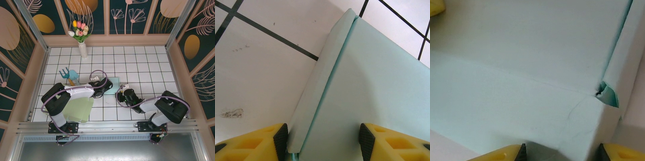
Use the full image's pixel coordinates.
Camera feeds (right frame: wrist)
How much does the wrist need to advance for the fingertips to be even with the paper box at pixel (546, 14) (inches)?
1.6

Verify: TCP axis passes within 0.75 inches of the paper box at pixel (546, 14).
no

